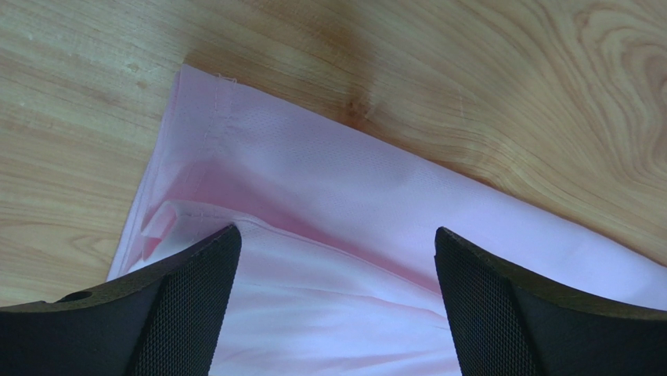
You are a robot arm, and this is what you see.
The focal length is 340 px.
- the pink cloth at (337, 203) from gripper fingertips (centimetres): 3
